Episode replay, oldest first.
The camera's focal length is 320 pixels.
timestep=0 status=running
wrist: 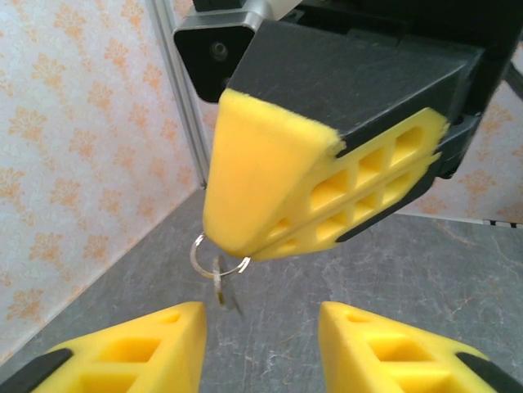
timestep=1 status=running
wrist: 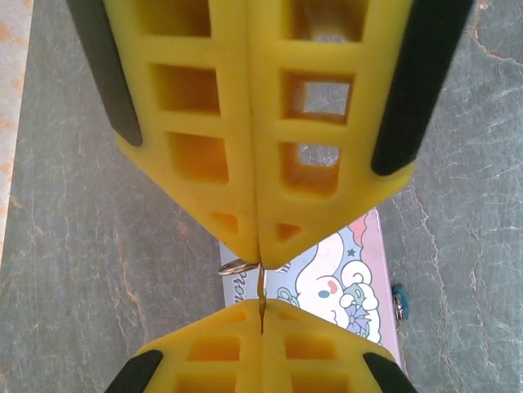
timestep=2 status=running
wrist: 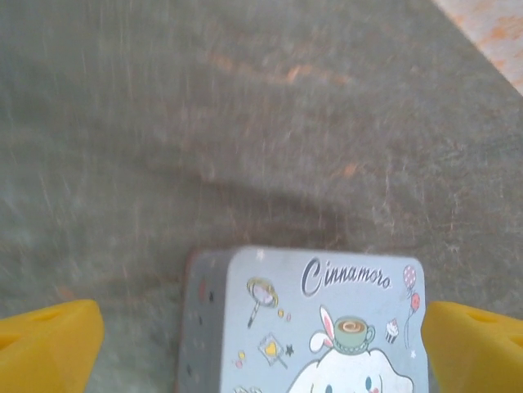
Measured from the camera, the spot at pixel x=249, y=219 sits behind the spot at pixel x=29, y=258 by 8.0cm.
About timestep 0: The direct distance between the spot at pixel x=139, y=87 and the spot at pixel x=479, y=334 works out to 71.8cm.
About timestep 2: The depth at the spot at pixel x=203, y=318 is 18.8cm.
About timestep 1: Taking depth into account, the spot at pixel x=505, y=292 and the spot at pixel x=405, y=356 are 9.6cm apart.
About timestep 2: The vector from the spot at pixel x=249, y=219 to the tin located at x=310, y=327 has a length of 10.3cm.
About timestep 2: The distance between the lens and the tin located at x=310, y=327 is 18.9cm.
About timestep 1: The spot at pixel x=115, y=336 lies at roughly 40.5cm from the camera.
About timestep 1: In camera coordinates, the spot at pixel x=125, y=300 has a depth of 40.3cm.
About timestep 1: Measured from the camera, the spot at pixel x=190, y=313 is 36.4cm away.
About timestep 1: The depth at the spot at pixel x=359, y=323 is 22.4cm.
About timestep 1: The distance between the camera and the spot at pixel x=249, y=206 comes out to 6.1cm.
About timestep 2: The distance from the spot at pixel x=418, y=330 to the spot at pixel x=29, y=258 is 26.7cm.
